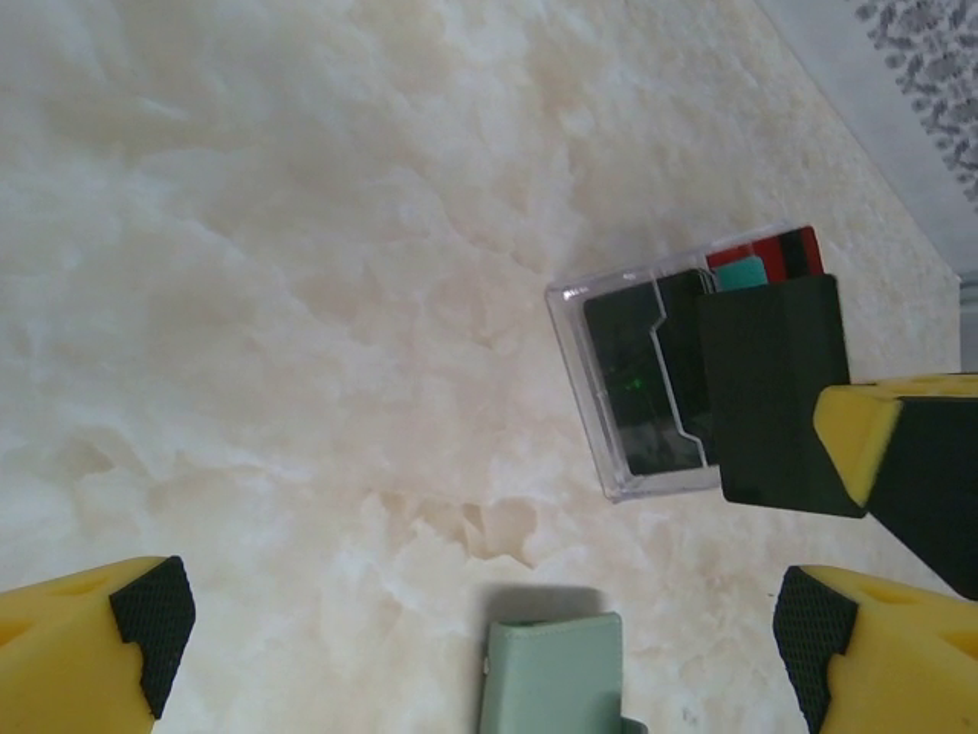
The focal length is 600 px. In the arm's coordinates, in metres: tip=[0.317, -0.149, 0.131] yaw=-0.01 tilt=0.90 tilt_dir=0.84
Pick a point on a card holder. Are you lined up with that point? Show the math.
Card holder: at (553, 681)
Where the gripper would land if lowered straight down: (237, 532)
Error right in the image ≈ 0.117 m
Error up in the image ≈ -0.060 m
Image right, in the arm's axes = (cos(yaw), sin(yaw)) = (cos(-0.01), sin(-0.01)) = (1.000, -0.010)
Image up, in the arm's axes = (-sin(yaw), cos(yaw)) = (0.010, 1.000)
Move = error right × image right + error up × image up = 0.117 × (1.000, -0.010) + (-0.060) × (0.010, 1.000) = (0.116, -0.061) m
Target = tip + move = (0.317, -0.149) + (0.116, -0.061) = (0.433, -0.210) m
Length of the move = √(0.116² + (-0.061)²) = 0.131 m
Lined up (within 0.02 m)? 0.131 ≥ 0.02, so no
